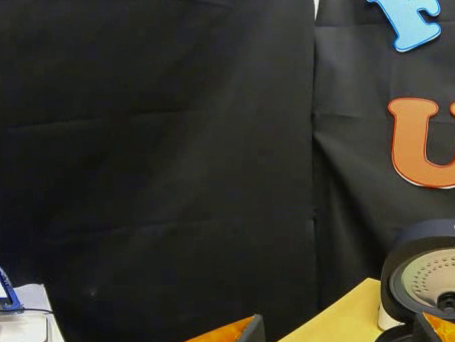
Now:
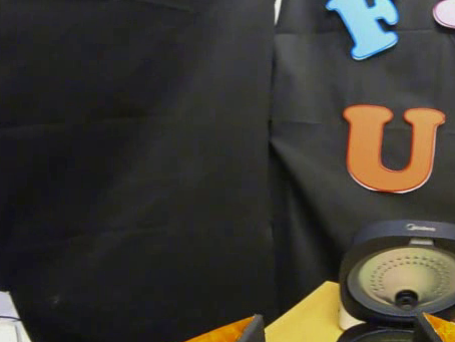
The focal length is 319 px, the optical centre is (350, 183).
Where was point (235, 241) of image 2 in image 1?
[276, 236]
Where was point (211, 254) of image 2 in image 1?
[252, 249]
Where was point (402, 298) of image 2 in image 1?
[445, 300]
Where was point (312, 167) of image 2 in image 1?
[356, 162]
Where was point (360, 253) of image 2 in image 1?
[404, 253]
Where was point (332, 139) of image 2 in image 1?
[376, 133]
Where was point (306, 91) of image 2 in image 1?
[349, 85]
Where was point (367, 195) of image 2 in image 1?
[412, 190]
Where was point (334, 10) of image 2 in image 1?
[374, 2]
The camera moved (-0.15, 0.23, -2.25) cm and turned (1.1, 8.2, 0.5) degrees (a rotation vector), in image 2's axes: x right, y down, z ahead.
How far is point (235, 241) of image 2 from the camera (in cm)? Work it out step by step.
In image 1: (276, 236)
Lens distortion: too large to triangulate
Depth ≈ 95.8 cm
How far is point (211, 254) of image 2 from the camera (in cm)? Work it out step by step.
In image 1: (252, 249)
Lens distortion: too large to triangulate
Depth ≈ 89.5 cm
